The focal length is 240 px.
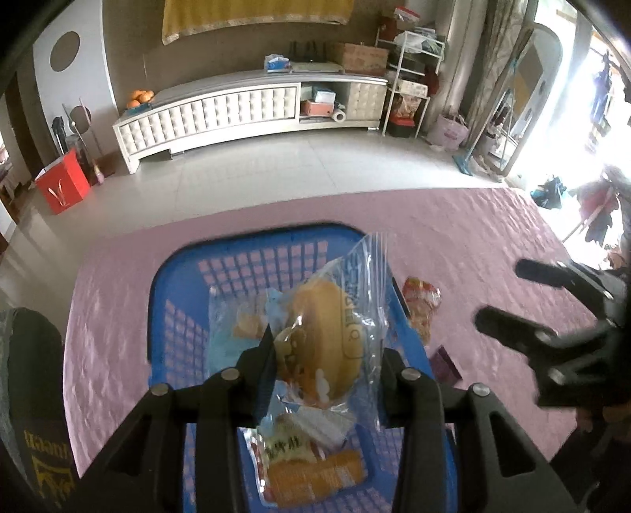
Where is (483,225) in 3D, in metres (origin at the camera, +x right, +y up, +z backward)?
(0.328, 0.077, -0.396)

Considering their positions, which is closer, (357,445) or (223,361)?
(223,361)

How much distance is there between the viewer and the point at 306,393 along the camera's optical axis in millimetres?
89

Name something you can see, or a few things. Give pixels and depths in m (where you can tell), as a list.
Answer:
- orange snack packet [312,474]
- dark sleeve [36,395]
- clear bag [331,316]
- blue basket [252,237]: 0.176 m

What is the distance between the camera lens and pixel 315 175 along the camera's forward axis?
1123mm

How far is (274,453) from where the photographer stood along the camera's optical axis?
17.1cm

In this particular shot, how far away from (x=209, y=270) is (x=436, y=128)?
5.840ft

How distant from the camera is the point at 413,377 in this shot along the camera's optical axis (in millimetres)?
73

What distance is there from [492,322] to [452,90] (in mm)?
1842

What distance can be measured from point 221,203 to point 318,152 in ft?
2.001

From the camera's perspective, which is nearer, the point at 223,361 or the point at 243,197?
the point at 223,361

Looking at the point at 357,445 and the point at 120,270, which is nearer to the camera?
the point at 357,445

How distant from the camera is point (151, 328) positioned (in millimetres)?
129

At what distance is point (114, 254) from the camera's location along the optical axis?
29.0 centimetres

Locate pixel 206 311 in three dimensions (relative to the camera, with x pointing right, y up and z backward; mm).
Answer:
(-103, -43, -202)

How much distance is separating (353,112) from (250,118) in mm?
644

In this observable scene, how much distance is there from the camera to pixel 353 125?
1377mm

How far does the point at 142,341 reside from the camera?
229 millimetres
